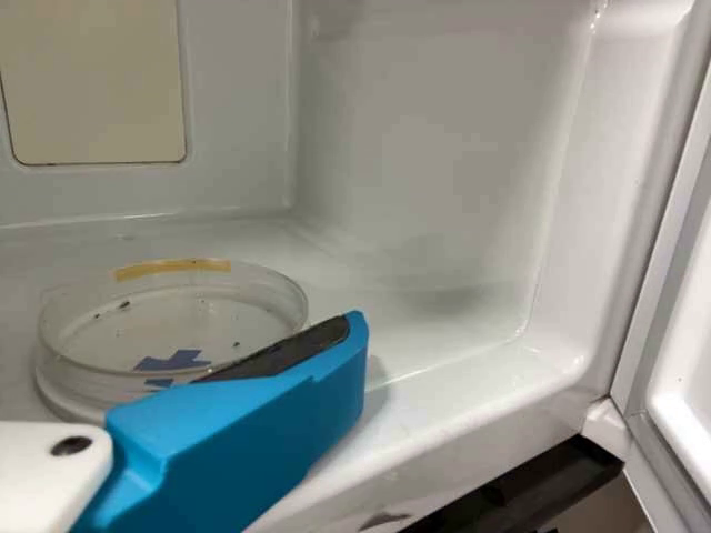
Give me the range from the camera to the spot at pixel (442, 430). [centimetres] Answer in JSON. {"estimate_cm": 17.1}
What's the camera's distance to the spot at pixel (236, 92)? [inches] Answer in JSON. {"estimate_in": 13.5}
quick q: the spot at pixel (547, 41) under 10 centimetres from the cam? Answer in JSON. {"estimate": false}
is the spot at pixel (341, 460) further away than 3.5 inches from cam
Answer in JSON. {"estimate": true}
